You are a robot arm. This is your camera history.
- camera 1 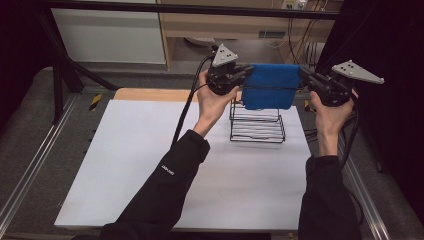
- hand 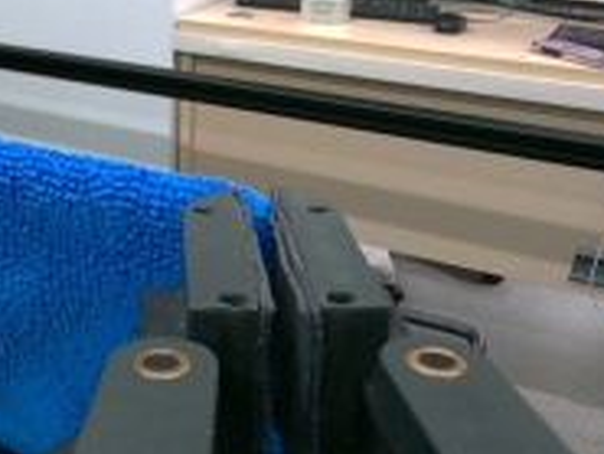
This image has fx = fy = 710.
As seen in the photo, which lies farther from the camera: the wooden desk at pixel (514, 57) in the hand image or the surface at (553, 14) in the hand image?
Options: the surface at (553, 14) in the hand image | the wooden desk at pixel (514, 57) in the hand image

the surface at (553, 14) in the hand image

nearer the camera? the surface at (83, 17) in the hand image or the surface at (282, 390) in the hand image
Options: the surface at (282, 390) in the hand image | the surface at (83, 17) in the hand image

the surface at (282, 390) in the hand image

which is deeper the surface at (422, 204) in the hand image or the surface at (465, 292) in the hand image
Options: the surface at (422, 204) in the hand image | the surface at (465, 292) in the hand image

the surface at (465, 292) in the hand image

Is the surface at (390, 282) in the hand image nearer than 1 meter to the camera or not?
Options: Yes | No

No

